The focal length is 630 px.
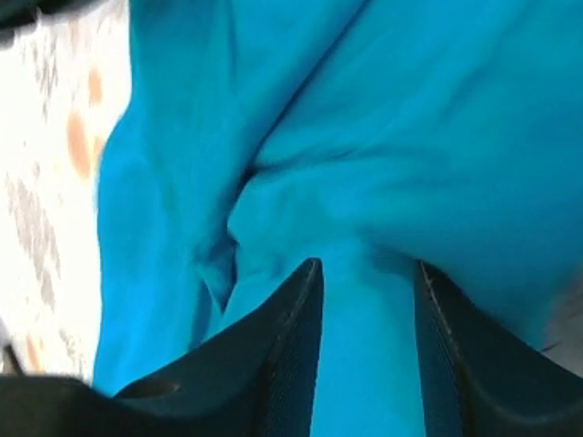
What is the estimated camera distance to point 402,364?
15.0 cm

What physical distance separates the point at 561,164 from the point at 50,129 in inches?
14.20

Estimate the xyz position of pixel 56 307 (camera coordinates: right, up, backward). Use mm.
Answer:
(-170, -65, -485)

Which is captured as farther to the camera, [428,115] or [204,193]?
[204,193]

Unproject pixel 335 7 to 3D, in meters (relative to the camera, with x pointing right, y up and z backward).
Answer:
(0.010, 0.047, -0.138)

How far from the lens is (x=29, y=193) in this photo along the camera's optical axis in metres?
0.48

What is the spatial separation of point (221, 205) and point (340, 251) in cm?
5.0

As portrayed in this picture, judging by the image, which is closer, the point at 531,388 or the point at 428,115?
the point at 531,388

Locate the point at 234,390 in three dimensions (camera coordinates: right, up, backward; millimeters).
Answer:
(-6, -20, -74)

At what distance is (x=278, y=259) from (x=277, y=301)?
63 mm

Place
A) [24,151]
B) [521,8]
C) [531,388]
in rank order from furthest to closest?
1. [24,151]
2. [521,8]
3. [531,388]

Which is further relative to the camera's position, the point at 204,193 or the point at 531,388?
the point at 204,193

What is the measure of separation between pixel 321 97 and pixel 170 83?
2.95 inches

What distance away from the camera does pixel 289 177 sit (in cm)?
16.4

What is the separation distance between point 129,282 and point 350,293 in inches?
5.29

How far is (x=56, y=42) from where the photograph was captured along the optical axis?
0.36 metres

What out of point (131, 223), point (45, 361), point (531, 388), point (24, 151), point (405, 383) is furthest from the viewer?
point (45, 361)

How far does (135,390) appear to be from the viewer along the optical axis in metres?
0.08

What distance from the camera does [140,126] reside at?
0.23 meters

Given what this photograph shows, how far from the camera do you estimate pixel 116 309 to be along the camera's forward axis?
282mm

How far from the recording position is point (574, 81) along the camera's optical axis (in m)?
0.10

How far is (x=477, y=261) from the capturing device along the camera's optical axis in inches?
4.88
